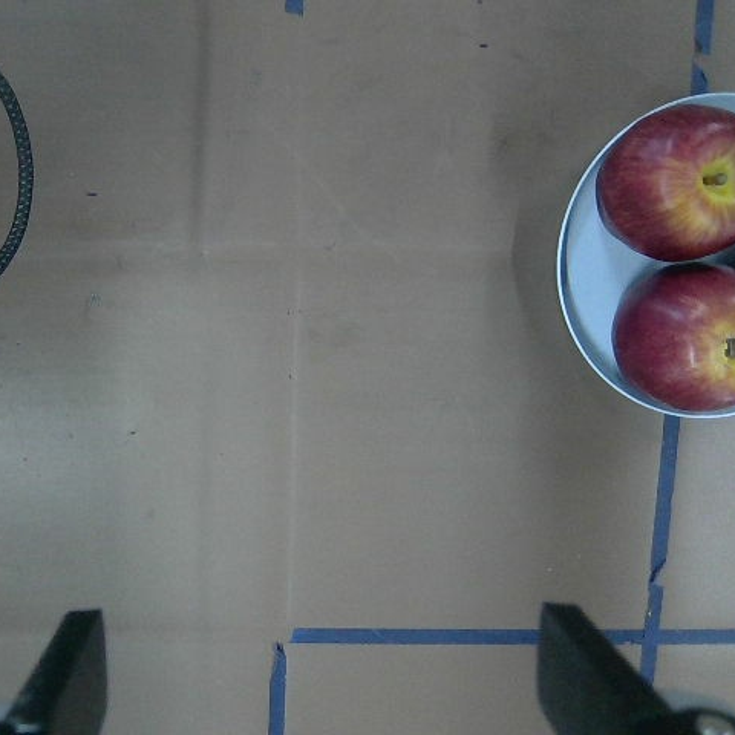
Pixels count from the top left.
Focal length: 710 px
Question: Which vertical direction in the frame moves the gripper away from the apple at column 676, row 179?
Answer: down

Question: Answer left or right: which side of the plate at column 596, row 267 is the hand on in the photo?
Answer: left

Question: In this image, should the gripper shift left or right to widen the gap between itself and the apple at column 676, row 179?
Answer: left

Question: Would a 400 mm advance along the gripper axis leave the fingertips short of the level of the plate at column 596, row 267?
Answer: no

